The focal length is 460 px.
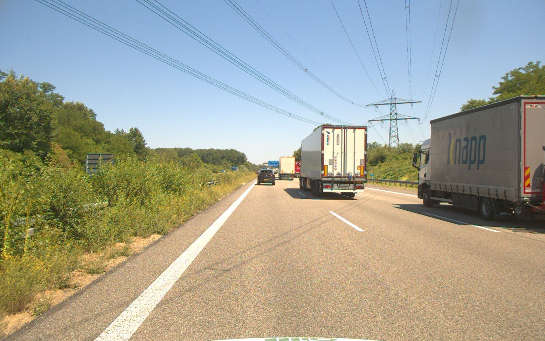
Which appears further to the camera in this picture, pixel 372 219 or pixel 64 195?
pixel 372 219

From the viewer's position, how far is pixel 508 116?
14.0 m

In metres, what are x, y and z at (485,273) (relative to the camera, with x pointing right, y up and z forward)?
(3.20, -1.55, 7.04)

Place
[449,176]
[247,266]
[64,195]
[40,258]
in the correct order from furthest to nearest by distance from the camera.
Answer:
[449,176] → [64,195] → [247,266] → [40,258]

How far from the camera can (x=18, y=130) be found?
56.3 metres

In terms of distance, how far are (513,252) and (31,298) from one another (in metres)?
8.28

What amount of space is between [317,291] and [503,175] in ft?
35.4

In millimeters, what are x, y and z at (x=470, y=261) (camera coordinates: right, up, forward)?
(3406, -1565, 8051)

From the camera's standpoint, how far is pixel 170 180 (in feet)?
54.1

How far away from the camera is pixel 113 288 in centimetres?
590

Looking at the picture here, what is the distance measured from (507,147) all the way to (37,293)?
13.3 meters

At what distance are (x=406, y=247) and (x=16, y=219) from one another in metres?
6.96

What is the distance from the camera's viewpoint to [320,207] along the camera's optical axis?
19.9 metres

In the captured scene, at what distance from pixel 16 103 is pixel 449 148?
49.2 metres

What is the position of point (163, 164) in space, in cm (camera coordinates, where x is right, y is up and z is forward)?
(-498, 16, 2011)

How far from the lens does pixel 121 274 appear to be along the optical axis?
679 centimetres

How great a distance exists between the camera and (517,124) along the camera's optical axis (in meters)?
13.5

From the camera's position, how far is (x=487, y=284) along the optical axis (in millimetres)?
6350

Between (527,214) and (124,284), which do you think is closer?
(124,284)

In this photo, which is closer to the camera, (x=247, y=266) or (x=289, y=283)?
(x=289, y=283)

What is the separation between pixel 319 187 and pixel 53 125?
133 ft

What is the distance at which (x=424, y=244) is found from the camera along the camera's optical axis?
9.91 meters

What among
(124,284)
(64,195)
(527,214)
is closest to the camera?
(124,284)
